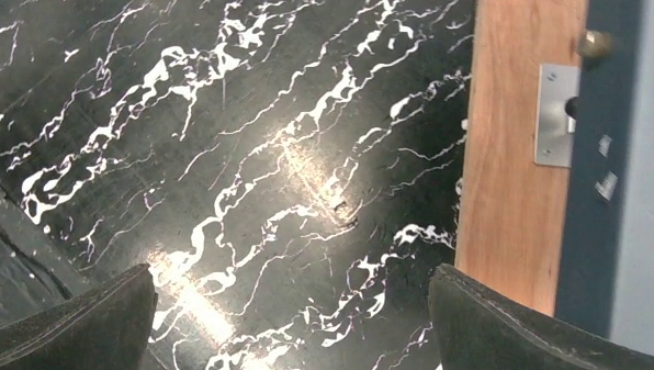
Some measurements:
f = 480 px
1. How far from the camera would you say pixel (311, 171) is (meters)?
0.468 m.
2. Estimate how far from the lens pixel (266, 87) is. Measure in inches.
18.5 in.
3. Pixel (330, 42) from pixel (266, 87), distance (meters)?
0.079 m.
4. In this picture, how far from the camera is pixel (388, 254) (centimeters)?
47.1 cm.
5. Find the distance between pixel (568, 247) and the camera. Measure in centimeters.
20.4 cm.
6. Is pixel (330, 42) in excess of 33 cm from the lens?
Yes.
